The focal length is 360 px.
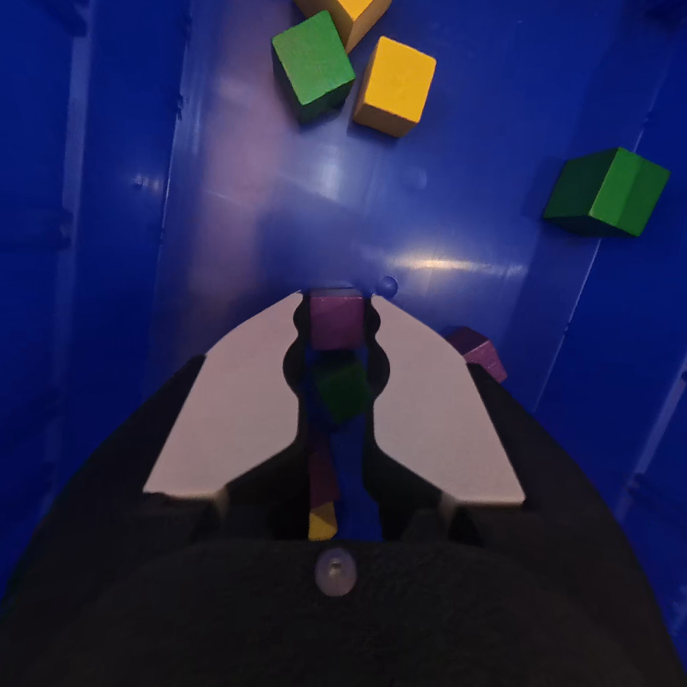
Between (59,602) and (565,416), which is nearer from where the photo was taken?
(59,602)

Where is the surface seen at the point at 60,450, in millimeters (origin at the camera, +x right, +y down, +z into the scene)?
(-82, 31, 105)

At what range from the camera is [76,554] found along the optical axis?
0.181ft

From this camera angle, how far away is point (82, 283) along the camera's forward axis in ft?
0.312

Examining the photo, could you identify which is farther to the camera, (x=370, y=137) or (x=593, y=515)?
(x=370, y=137)

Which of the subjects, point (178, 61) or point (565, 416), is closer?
point (178, 61)

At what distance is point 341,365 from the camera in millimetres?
142

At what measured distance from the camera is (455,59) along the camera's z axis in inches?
5.11

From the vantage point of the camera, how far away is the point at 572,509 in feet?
0.210

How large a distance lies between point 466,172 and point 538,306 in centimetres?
6.9

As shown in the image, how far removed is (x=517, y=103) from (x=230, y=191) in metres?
0.119

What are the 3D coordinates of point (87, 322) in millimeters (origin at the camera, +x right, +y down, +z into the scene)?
(-73, -6, 101)

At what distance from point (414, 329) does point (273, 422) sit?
0.051m

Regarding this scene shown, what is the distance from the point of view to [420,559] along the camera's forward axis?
0.173 feet

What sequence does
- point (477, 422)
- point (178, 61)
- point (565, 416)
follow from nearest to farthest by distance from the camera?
point (477, 422), point (178, 61), point (565, 416)

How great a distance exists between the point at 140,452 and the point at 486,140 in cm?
15.8

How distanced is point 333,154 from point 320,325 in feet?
0.217

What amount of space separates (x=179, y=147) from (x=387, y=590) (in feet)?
0.475

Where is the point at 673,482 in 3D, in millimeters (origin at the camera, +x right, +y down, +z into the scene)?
(112, 46, 125)

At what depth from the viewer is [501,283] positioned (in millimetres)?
159

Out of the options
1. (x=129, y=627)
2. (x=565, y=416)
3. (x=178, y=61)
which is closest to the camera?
(x=129, y=627)

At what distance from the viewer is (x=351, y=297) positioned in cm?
13.0

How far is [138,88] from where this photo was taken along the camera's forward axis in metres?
0.097
